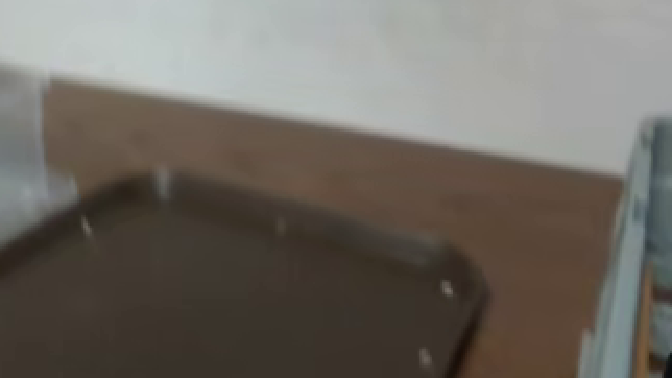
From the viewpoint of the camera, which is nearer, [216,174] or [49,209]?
[49,209]

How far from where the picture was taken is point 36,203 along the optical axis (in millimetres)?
513

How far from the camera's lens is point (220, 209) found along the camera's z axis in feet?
1.727

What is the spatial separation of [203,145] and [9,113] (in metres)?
0.207

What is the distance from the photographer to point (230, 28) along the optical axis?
0.688 m

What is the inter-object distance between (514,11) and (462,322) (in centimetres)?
29.7

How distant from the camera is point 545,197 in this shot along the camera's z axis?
1.858ft

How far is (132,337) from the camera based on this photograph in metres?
0.392

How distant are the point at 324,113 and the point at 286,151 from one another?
7.6 cm

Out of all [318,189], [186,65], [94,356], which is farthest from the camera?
[186,65]

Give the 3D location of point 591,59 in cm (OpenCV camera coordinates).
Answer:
(21.3, -10.8, 56.9)

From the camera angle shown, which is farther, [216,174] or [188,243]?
[216,174]

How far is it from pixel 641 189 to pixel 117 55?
23.11 inches

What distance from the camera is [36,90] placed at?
0.465m

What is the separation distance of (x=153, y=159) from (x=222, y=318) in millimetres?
244

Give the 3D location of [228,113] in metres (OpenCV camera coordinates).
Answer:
(-0.114, -0.080, 0.712)

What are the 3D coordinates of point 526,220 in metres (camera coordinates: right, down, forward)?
(0.147, 0.024, 0.530)

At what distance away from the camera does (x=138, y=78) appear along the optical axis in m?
0.760

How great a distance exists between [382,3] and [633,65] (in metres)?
0.219

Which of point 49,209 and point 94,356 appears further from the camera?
point 49,209

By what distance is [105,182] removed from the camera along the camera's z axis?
56.8cm

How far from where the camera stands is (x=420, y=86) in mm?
637

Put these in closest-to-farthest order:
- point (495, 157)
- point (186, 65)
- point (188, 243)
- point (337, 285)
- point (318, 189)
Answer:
point (337, 285) → point (188, 243) → point (318, 189) → point (495, 157) → point (186, 65)
